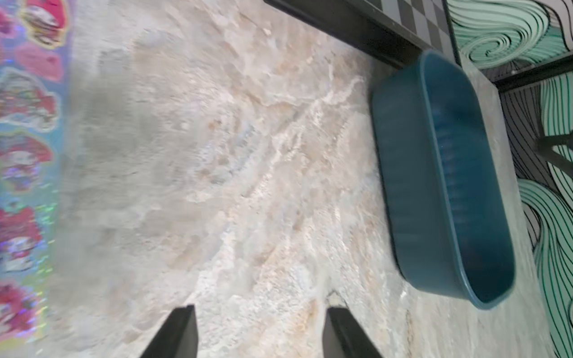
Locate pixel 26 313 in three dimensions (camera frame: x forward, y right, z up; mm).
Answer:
(129, -114, -55)

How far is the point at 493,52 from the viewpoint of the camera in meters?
0.725

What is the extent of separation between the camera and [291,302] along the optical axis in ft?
0.758

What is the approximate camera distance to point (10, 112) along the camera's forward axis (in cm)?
13.0

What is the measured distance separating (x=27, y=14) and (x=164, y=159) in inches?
3.89

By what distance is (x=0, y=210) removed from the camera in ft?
0.408

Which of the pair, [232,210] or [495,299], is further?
[495,299]

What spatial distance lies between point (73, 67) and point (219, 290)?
0.148m

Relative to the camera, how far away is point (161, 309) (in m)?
0.169

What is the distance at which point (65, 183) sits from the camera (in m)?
0.143

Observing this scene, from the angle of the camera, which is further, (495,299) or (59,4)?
(495,299)

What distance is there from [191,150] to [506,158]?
0.752 meters

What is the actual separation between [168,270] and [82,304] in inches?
1.71

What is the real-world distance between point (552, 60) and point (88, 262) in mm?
989

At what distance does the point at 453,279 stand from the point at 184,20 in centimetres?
30.4

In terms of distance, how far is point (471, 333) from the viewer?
43.5 cm

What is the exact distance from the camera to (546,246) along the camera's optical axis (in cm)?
73.7

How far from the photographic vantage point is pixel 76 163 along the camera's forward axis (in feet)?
0.484

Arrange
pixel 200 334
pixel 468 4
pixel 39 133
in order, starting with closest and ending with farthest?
pixel 39 133 < pixel 200 334 < pixel 468 4

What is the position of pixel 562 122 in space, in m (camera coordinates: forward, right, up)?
(0.741, 0.623, 0.126)

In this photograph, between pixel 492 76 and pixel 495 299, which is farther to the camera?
pixel 492 76

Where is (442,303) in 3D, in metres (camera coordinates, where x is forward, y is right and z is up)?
(0.393, 0.182, -0.135)

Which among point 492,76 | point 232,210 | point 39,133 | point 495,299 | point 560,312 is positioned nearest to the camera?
point 39,133
